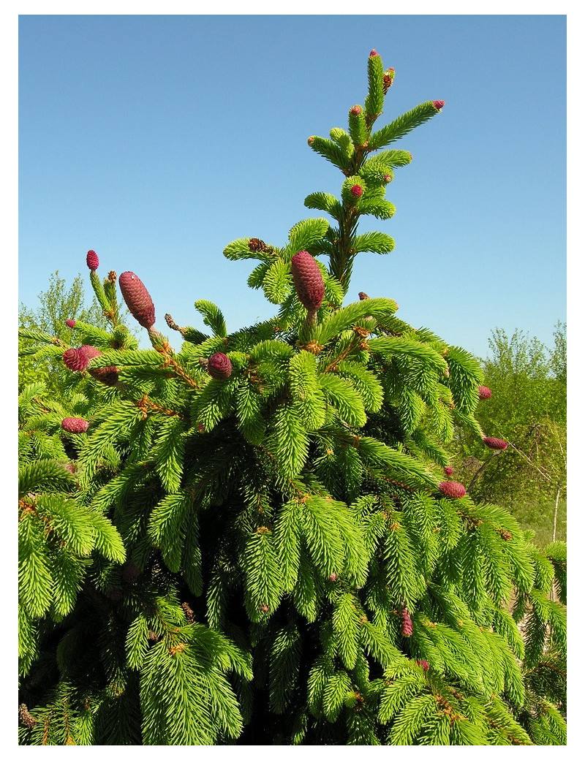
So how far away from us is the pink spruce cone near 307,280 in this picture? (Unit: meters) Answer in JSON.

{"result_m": 0.582}

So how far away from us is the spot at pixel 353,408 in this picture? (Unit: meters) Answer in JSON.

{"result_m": 0.601}

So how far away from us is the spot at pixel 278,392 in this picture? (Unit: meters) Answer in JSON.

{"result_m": 0.656}

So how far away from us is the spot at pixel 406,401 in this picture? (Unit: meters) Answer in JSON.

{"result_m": 0.740}

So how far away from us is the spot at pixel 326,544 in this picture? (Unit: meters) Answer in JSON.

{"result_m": 0.604}

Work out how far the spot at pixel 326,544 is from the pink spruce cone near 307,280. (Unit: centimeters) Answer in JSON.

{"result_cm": 26.3}

